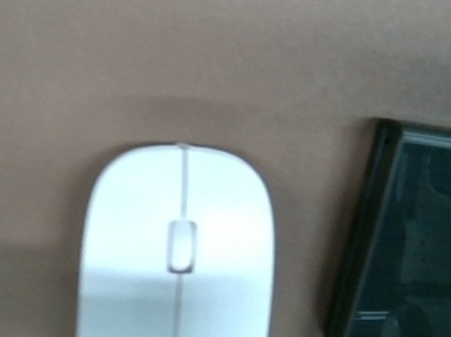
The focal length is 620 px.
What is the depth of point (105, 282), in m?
0.18
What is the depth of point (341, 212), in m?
0.20
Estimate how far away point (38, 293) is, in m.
0.20
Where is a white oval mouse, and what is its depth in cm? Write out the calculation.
Position in the image: (178, 249)
Edge pixels: (80, 297), (269, 310)
Apparent size = √((269 - 80)² + (310 - 297)²) = 189 px
Physical size ≈ 5.5 cm
Depth = focal length × physical size / apparent size = 620 × 5.5 / 189 = 18.0 cm
